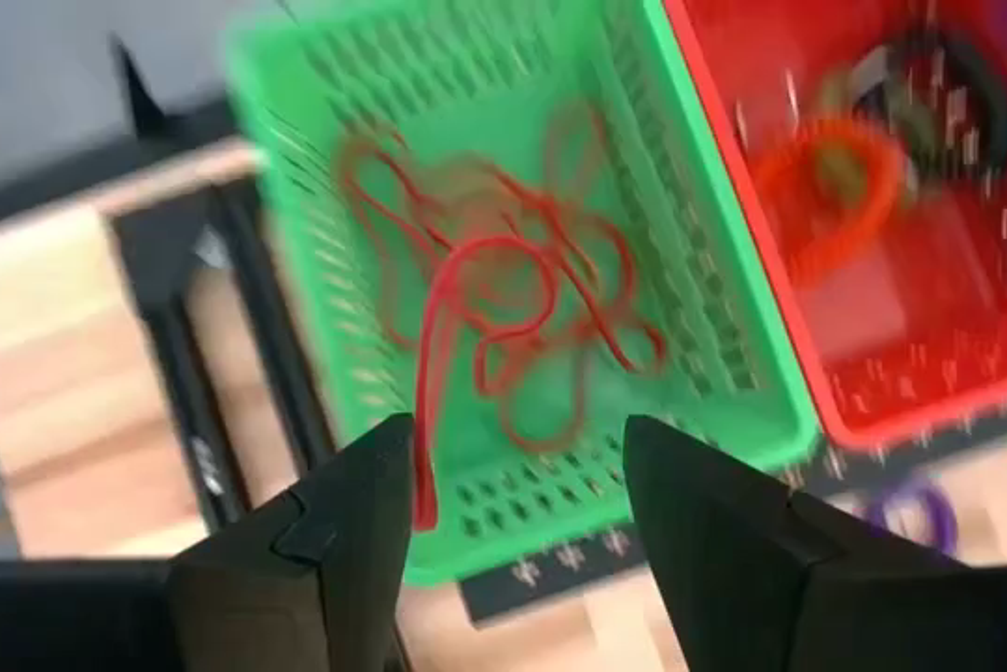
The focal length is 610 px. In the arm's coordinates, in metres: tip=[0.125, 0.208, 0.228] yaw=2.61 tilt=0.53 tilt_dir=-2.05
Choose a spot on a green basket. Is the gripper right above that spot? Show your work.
Green basket: pixel (502, 280)
Where the gripper would land: (510, 449)
Gap right in the image: about -0.003 m
Gap up in the image: about 0.056 m
Image right, in the arm's axes = (cos(yaw), sin(yaw)) = (cos(2.61), sin(2.61)) = (-0.862, 0.507)
Image up, in the arm's axes = (-sin(yaw), cos(yaw)) = (-0.507, -0.862)
Move = gap right * image right + gap up * image up = -0.003 * (-0.862, 0.507) + 0.056 * (-0.507, -0.862) = (-0.026, -0.050) m
New position = tip + move = (0.125, 0.208) + (-0.026, -0.050) = (0.099, 0.158) m
Distance to move = sqrt((-0.026)^2 + (-0.050)^2) = 0.056 m
Lined up (within 0.02 m)? 0.056 >= 0.02, so no
